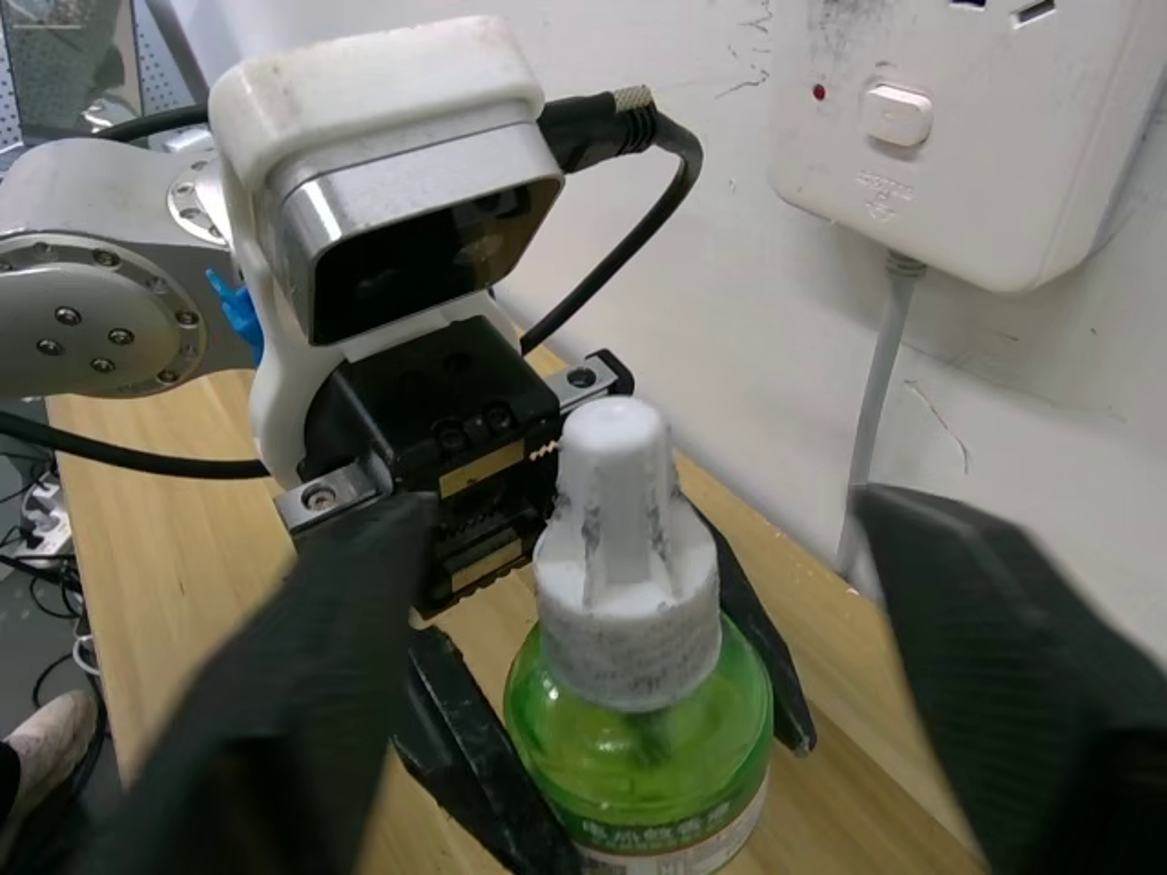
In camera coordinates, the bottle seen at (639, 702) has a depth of 10.4 cm.
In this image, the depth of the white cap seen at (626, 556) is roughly 9.7 cm.
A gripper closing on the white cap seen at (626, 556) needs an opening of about 2.6 cm.
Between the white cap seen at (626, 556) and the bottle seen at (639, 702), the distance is 2.4 cm.
